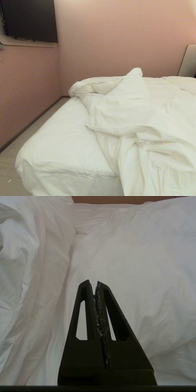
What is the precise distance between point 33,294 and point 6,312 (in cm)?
6.0

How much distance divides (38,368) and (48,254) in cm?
21.8

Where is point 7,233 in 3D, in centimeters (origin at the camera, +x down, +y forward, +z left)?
(-8.6, 23.8, 12.9)

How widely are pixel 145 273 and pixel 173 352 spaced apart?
19.2cm

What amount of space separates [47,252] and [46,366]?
0.702 ft

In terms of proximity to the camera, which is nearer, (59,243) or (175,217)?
(59,243)

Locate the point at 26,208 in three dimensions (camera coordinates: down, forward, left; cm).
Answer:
(-13.1, 25.7, 10.9)

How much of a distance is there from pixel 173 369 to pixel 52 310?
0.321 metres

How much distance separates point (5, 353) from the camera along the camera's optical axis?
245 mm

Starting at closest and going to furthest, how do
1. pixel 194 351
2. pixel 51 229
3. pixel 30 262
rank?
pixel 30 262 < pixel 51 229 < pixel 194 351

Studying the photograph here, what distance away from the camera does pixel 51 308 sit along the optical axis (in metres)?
0.313

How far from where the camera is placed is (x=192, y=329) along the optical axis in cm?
34.8

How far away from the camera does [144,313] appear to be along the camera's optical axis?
0.336 metres

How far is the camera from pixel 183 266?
0.380 metres

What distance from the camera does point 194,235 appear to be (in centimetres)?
43.5

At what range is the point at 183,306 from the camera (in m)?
0.351

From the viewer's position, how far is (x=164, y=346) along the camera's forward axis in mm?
345

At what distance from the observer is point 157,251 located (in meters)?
0.403

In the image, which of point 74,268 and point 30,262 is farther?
point 74,268

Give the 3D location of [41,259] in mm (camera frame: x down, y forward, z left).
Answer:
(-50, 250, 83)

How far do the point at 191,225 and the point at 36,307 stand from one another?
0.426 meters

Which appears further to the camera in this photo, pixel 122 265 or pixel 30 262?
pixel 122 265

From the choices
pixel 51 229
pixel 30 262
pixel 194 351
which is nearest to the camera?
pixel 30 262
